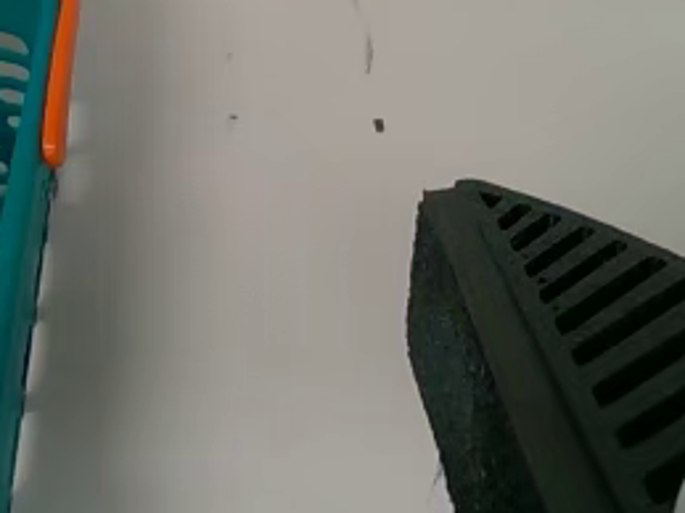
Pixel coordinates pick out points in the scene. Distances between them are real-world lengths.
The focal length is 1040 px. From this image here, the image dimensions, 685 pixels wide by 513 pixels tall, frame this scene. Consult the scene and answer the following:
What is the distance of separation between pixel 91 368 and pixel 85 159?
8.9 centimetres

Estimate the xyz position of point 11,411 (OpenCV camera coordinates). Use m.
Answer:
(-0.100, 0.047, 0.309)

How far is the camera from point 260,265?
0.38 meters

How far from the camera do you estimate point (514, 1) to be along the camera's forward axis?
1.462ft

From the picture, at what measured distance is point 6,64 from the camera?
44.8 centimetres

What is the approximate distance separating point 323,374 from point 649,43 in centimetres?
19.6

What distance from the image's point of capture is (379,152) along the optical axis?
1.339ft

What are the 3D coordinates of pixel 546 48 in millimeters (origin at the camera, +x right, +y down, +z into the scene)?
(82, -86, 434)

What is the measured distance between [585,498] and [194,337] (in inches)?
11.58

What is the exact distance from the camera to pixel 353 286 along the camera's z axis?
1.249 feet

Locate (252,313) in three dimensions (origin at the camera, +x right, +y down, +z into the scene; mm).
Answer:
(-33, 20, 374)

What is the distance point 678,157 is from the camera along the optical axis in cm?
41.1

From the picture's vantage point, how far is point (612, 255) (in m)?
0.11

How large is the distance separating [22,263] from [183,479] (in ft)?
0.29

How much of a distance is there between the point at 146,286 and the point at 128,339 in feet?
0.07

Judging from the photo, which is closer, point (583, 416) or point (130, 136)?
point (583, 416)

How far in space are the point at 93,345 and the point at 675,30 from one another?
268 millimetres

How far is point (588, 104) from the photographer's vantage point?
0.42m

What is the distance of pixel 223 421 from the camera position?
35.5 centimetres
